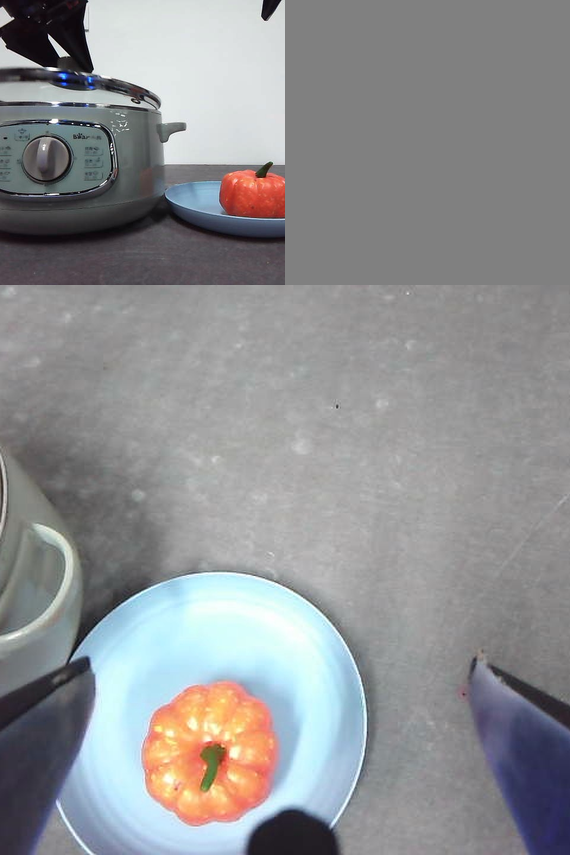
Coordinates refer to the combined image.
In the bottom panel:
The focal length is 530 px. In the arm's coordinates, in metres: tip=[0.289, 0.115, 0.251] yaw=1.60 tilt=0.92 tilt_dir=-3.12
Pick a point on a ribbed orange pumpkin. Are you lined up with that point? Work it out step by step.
Ribbed orange pumpkin: pixel (211, 752)
Spot straight below the gripper: (275, 805)
Error right in the picture: about -0.035 m
Error up in the picture: about 0.019 m
Picture right, in the arm's axes = (cos(yaw), sin(yaw)) = (cos(1.60), sin(1.60)) = (-0.029, 1.000)
Picture up, in the arm's axes = (-sin(yaw), cos(yaw)) = (-1.000, -0.029)
Move = error right * picture right + error up * picture up = -0.035 * (-0.029, 1.000) + 0.019 * (-1.000, -0.029) = (-0.018, -0.036) m
New position = tip + move = (0.289, 0.115) + (-0.018, -0.036) = (0.271, 0.079) m
Length of the move = sqrt((-0.018)^2 + (-0.036)^2) = 0.040 m
Lined up (within 0.02 m)? 0.040 >= 0.02, so no
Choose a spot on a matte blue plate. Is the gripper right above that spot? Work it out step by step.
Matte blue plate: pixel (286, 643)
Spot straight below the gripper: (275, 805)
Error right in the picture: about 0.006 m
Error up in the picture: about 0.105 m
Picture right, in the arm's axes = (cos(yaw), sin(yaw)) = (cos(1.60), sin(1.60)) = (-0.029, 1.000)
Picture up, in the arm's axes = (-sin(yaw), cos(yaw)) = (-1.000, -0.029)
Move = error right * picture right + error up * picture up = 0.006 * (-0.029, 1.000) + 0.105 * (-1.000, -0.029) = (-0.105, 0.003) m
New position = tip + move = (0.289, 0.115) + (-0.105, 0.003) = (0.184, 0.118) m
Length of the move = sqrt((-0.105)^2 + 0.003^2) = 0.105 m
Lined up (within 0.02 m)? 0.105 >= 0.02, so no
